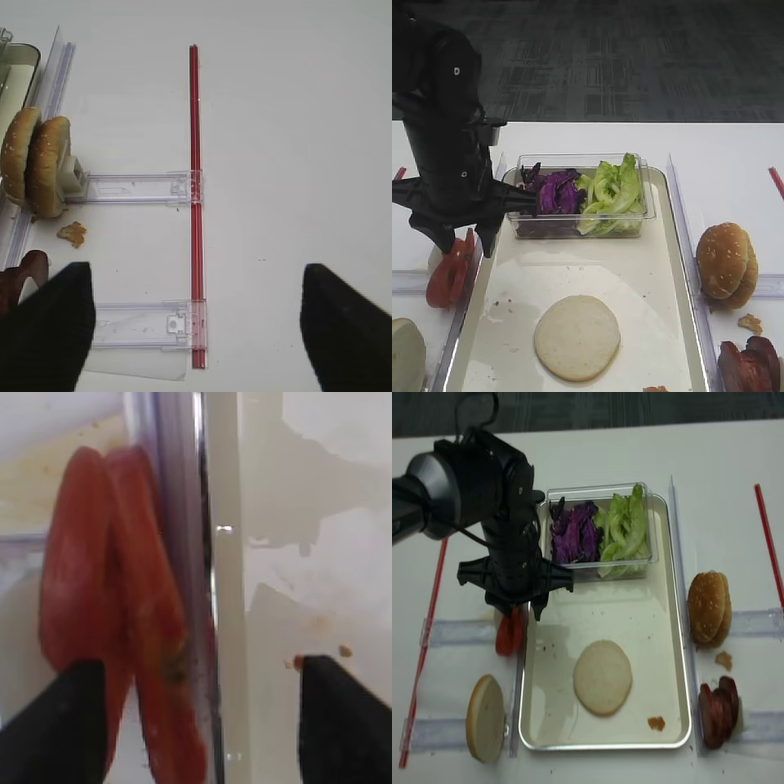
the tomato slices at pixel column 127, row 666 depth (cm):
15
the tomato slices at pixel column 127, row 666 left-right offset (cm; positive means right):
-2
